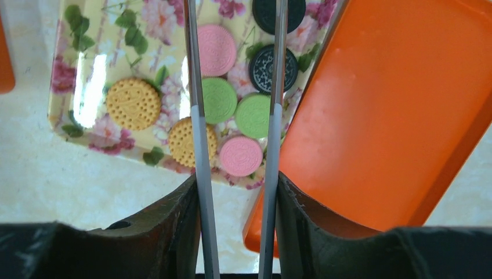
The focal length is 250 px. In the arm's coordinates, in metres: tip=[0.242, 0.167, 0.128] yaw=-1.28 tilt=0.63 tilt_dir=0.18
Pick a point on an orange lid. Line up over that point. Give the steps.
Orange lid: pixel (394, 104)
Where the gripper would land: (232, 136)
Error right in the image: about 0.173 m
Error up in the image: about 0.030 m
Image right, in the arm's axes = (cos(yaw), sin(yaw)) = (cos(-1.28), sin(-1.28)) = (0.287, -0.958)
Image up, in the arm's axes = (-sin(yaw), cos(yaw)) = (0.958, 0.287)
Move = error right * image right + error up * image up = 0.173 * (0.287, -0.958) + 0.030 * (0.958, 0.287) = (0.078, -0.157) m
New position = tip + move = (0.242, 0.167) + (0.078, -0.157) = (0.320, 0.010) m
Distance to move = sqrt(0.078^2 + (-0.157)^2) = 0.175 m
Lined up before moving (within 0.02 m)? 0.175 >= 0.02, so no
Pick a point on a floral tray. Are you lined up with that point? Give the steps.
Floral tray: pixel (87, 58)
Where the gripper would land: (232, 136)
Error right in the image: about -0.130 m
Error up in the image: about 0.073 m
Image right, in the arm's axes = (cos(yaw), sin(yaw)) = (cos(-1.28), sin(-1.28)) = (0.287, -0.958)
Image up, in the arm's axes = (-sin(yaw), cos(yaw)) = (0.958, 0.287)
Move = error right * image right + error up * image up = -0.130 * (0.287, -0.958) + 0.073 * (0.958, 0.287) = (0.033, 0.145) m
New position = tip + move = (0.242, 0.167) + (0.033, 0.145) = (0.275, 0.312) m
Distance to move = sqrt(0.033^2 + 0.145^2) = 0.149 m
Lined up (within 0.02 m)? 0.149 >= 0.02, so no
